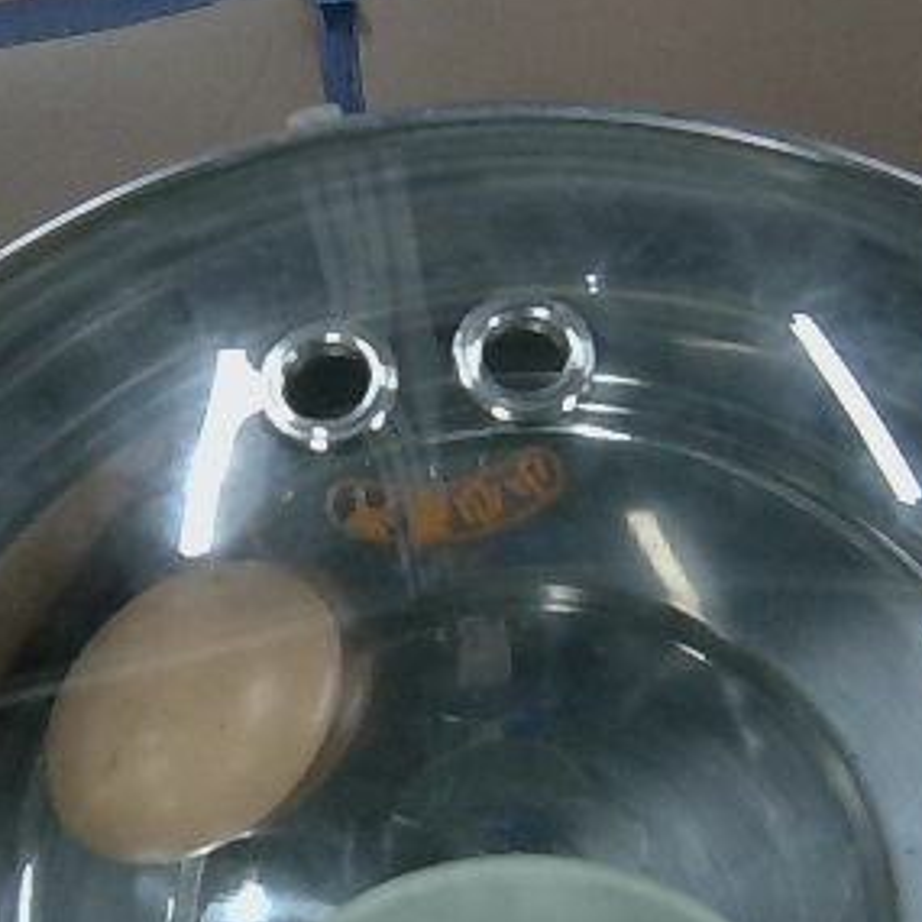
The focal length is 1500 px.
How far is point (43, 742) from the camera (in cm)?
25.2
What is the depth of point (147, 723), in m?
0.26
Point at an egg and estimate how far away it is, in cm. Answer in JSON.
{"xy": [198, 713], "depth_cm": 25.8}
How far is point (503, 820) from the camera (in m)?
0.28
